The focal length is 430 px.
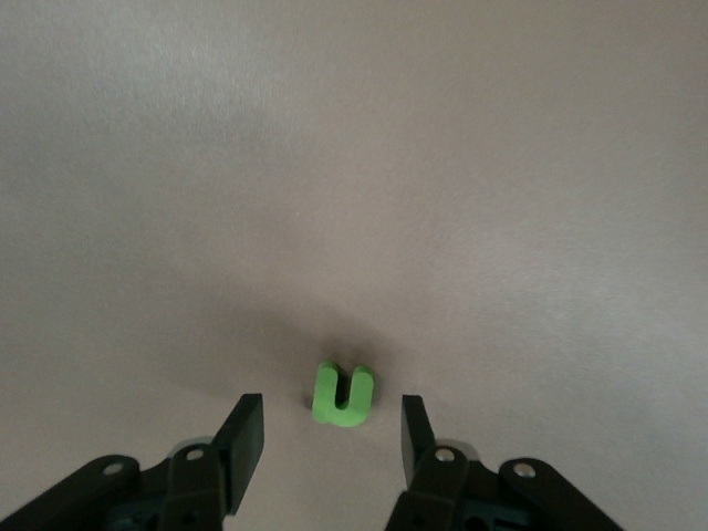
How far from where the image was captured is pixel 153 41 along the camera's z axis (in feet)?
0.532

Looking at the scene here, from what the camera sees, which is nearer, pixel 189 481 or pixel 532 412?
pixel 189 481

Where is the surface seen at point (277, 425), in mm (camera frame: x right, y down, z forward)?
(-34, 66, 181)

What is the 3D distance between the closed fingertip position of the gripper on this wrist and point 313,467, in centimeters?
3.0

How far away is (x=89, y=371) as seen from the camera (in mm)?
178

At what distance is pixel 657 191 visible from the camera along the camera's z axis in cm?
16.8

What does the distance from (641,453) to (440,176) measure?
0.478 ft

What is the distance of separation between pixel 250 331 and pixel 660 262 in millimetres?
169

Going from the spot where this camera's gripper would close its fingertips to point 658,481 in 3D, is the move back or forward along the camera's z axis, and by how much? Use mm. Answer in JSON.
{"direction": "forward", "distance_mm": 19}

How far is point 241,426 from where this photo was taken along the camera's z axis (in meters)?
0.135

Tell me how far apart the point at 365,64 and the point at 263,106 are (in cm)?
4.2

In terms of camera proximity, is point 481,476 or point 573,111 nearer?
point 481,476

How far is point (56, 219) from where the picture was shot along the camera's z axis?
0.560 feet

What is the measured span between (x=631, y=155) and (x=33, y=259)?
0.795ft

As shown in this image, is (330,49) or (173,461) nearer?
(173,461)

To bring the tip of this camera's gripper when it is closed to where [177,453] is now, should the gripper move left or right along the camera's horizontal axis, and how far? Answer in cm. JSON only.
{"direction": "left", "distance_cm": 3.9}

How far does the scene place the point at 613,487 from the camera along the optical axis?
7.23 inches

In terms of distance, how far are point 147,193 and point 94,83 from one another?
4.6 centimetres

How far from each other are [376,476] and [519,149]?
0.483 feet

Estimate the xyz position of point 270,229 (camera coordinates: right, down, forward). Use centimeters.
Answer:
(-3.5, -1.6, 17.1)

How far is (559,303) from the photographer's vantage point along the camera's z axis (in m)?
0.174

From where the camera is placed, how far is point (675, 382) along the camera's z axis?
7.00 inches

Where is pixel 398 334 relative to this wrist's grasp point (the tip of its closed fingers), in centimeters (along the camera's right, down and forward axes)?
(2.7, -3.6, 1.2)

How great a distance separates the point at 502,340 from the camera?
176mm

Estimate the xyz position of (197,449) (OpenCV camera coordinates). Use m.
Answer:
(-0.044, 0.049, 0.116)
